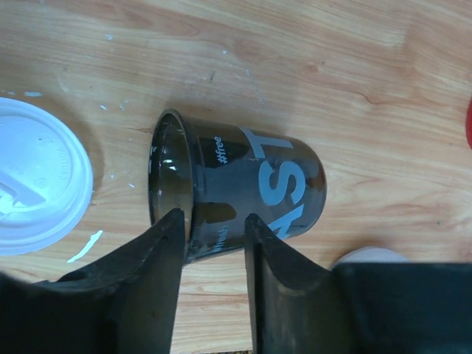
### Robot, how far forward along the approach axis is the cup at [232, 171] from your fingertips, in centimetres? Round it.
2 centimeters

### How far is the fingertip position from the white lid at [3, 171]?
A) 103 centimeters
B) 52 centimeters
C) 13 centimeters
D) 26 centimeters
C

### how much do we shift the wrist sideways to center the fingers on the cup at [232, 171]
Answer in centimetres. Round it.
right by 1 centimeter

